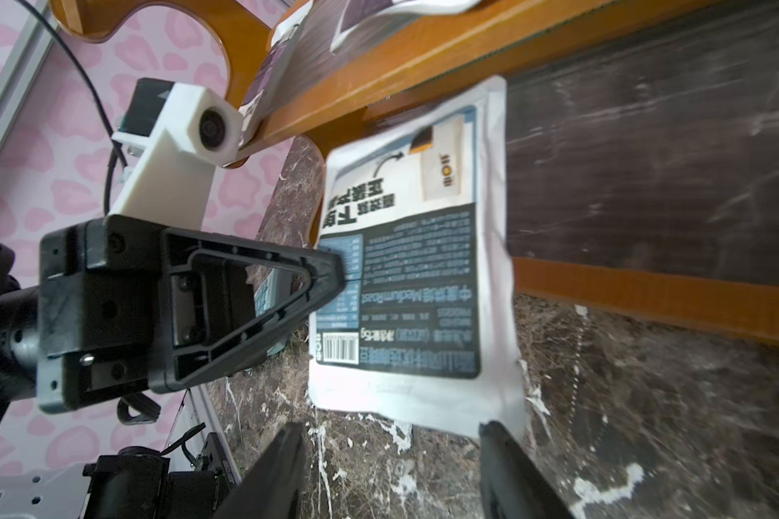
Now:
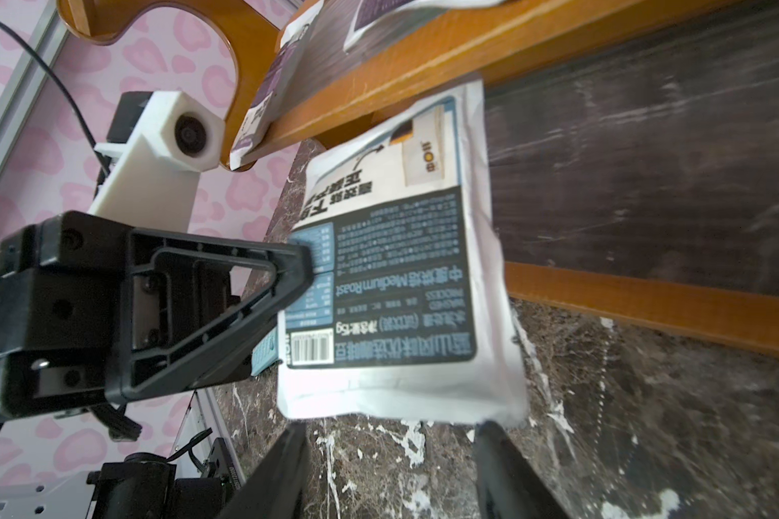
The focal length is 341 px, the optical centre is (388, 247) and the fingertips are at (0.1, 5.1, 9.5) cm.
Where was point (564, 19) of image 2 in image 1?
[521, 26]
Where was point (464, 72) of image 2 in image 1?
[438, 73]
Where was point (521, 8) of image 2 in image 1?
[485, 15]
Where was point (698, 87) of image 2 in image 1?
[667, 87]
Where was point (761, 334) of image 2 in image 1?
[718, 317]
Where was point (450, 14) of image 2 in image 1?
[424, 20]
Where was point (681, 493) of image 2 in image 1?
[645, 466]
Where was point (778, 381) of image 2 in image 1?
[731, 361]
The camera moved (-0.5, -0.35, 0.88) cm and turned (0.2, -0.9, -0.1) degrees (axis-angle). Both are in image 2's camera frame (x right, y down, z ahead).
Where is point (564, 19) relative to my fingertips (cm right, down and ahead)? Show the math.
Same point in image 1: (521, 26)
Lens distortion: small
Corrected for the turn = (521, 26) rotated by (-0.2, 0.9, 0.1) degrees = (527, 27)
Disparity in x = 527 - 564 = -37 px
Pixels from centre = 527 - 388 = 139 px
Depth = (focal length × move right - pixels from centre × move ahead) / disparity = (341 × (-0.5) - 139 × 0.88) / (-37) = (-170.5 - 122.32) / (-37) = -292.82 / (-37) = 7.9 cm
Right of the camera ≈ 4.1 cm
Down from the camera ≈ -4.9 cm
Offset = (right, down, depth) - fingertips = (4.1, -4.9, 7.9) - (0.1, 5.1, 9.5) = (4.0, -10.0, -1.6) cm
Is that point where the fingertips would close? no
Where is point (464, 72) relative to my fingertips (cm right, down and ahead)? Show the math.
Same point in image 1: (438, 73)
Lens distortion: small
Corrected for the turn = (438, 73) rotated by (-0.2, 0.9, 0.1) degrees = (444, 74)
Disparity in x = 444 - 464 = -20 px
Pixels from centre = 444 - 388 = 56 px
Depth = (focal length × move right - pixels from centre × move ahead) / disparity = (341 × (-0.5) - 56 × 0.88) / (-20) = (-170.5 - 49.28) / (-20) = -219.78 / (-20) = 11.0 cm
Right of the camera ≈ 2.4 cm
Down from the camera ≈ -5.2 cm
Offset = (right, down, depth) - fingertips = (2.4, -5.2, 11.0) - (0.1, 5.1, 9.5) = (2.3, -10.3, 1.5) cm
Is that point where the fingertips would close? no
